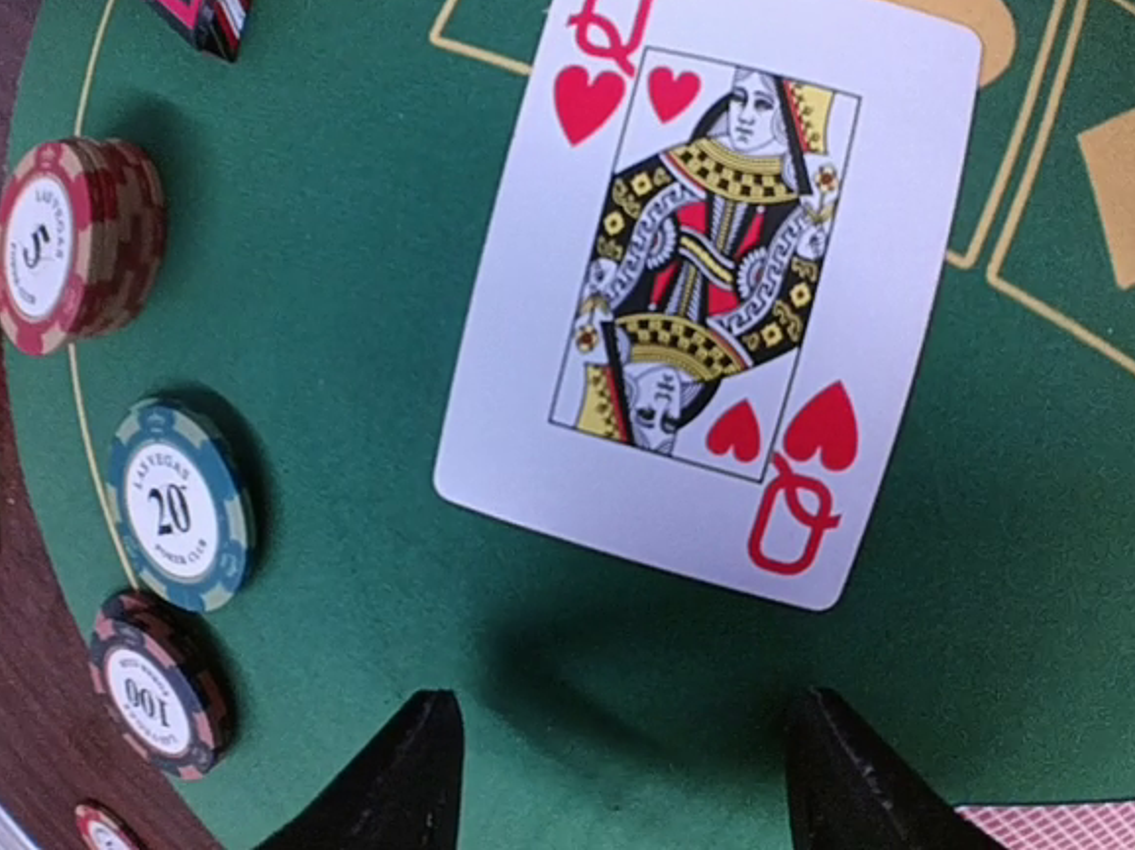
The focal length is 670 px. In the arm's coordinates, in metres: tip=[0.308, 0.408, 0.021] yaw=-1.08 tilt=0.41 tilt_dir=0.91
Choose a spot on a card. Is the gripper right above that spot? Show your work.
Card: at (727, 203)
Going straight down, the gripper lands at: (628, 713)
Offset right in the image ~ 0.016 m
Offset up in the image ~ 0.078 m
Image right, in the arm's axes = (cos(yaw), sin(yaw)) = (cos(-1.08), sin(-1.08)) = (0.471, -0.882)
Image up, in the arm's axes = (-sin(yaw), cos(yaw)) = (0.882, 0.471)
Move = offset right * image right + offset up * image up = 0.016 * (0.471, -0.882) + 0.078 * (0.882, 0.471) = (0.076, 0.023) m
Target = tip + move = (0.308, 0.408) + (0.076, 0.023) = (0.384, 0.431) m
Distance to move = sqrt(0.076**2 + 0.023**2) = 0.079 m
Lined up (within 0.02 m)? 0.079 >= 0.02, so no
